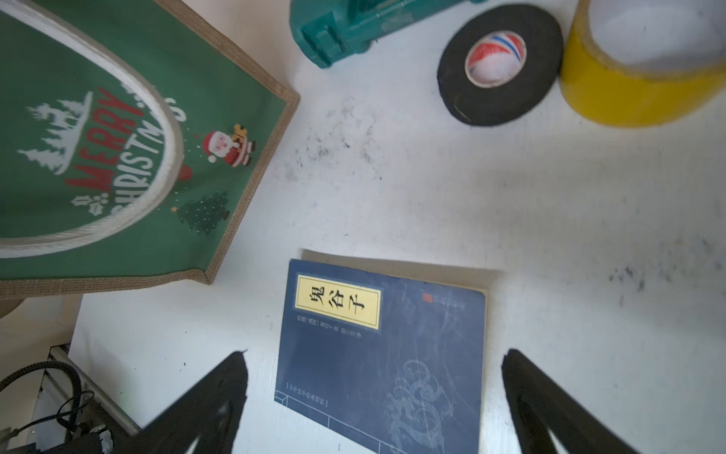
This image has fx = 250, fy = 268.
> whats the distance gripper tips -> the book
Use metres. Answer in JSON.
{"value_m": 0.123}
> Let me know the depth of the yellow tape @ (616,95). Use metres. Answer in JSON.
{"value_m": 0.152}
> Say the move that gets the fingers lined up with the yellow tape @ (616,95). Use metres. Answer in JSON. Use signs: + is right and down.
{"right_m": 0.147, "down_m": -0.083}
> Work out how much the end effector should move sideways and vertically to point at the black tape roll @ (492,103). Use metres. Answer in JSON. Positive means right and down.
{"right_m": 0.093, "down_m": -0.077}
